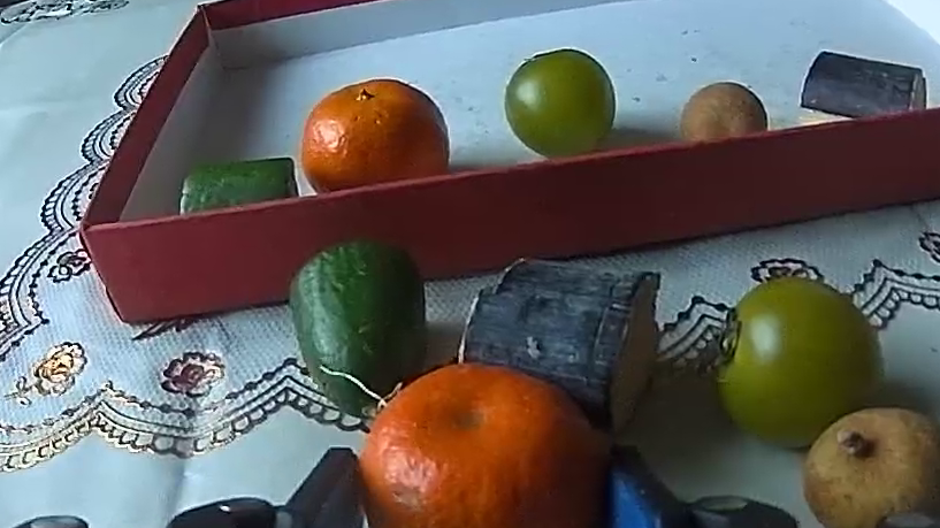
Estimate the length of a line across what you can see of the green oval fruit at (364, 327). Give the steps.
Real size ≈ 3.0 cm
Edge pixels: (298, 342), (425, 314)
Apparent size = √((425 - 298)² + (342 - 314)²) = 130 px
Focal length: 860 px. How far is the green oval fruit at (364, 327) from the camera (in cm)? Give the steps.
Distance from the camera = focal length · real size / apparent size = 860 · 3.0 / 130 = 19.8 cm
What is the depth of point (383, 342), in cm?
18.7
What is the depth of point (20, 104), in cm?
39.5
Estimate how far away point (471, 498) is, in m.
0.139
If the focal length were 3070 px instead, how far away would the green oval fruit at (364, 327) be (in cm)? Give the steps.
Distance from the camera = focal length · real size / apparent size = 3070 · 3.0 / 130 = 70.8 cm
